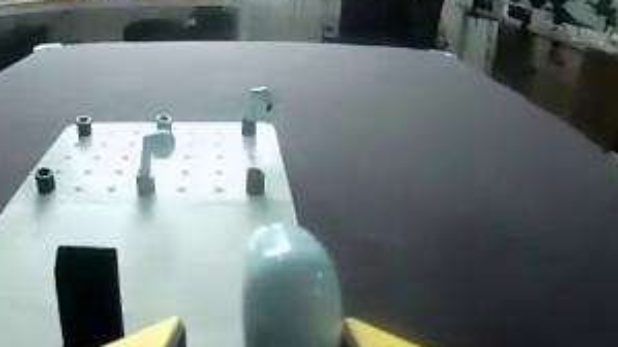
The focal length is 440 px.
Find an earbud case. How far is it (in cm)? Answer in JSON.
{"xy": [288, 304], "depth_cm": 9.1}
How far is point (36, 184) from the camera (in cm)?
23.4
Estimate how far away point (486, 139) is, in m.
0.343
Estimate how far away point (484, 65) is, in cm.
201.9
